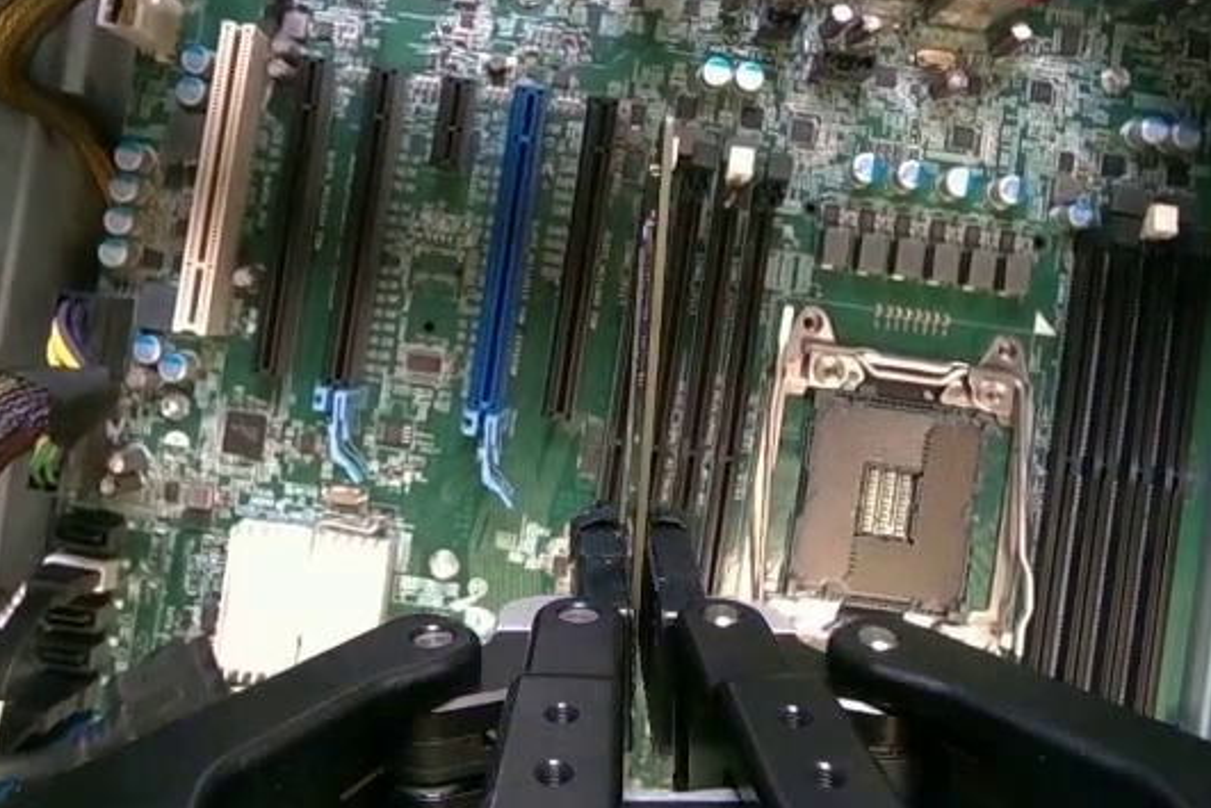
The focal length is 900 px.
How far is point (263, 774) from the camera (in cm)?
8.0
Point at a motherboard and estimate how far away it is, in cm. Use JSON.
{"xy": [470, 206], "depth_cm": 25.7}
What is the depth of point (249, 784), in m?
0.079
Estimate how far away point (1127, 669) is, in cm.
24.9
